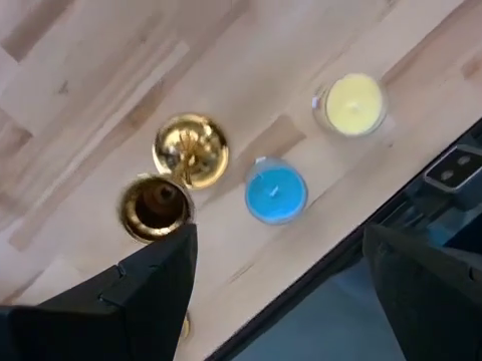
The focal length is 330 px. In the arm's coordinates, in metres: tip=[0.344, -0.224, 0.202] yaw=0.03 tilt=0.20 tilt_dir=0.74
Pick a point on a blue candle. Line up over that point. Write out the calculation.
Blue candle: at (275, 186)
Spot straight below the gripper: (229, 158)
Offset right in the image ≈ 0.034 m
Offset up in the image ≈ -0.018 m
Image right, in the arm's axes = (cos(yaw), sin(yaw)) = (cos(0.03), sin(0.03)) = (1.000, 0.030)
Image up, in the arm's axes = (-sin(yaw), cos(yaw)) = (-0.030, 1.000)
Move = offset right × image right + offset up × image up = 0.034 × (1.000, 0.030) + (-0.018) × (-0.030, 1.000) = (0.035, -0.017) m
Target = tip + move = (0.344, -0.224) + (0.035, -0.017) = (0.379, -0.241) m
Length of the move = √(0.035² + (-0.017)²) = 0.039 m
Lined up before the move (within 0.02 m)? 0.039 ≥ 0.02, so no
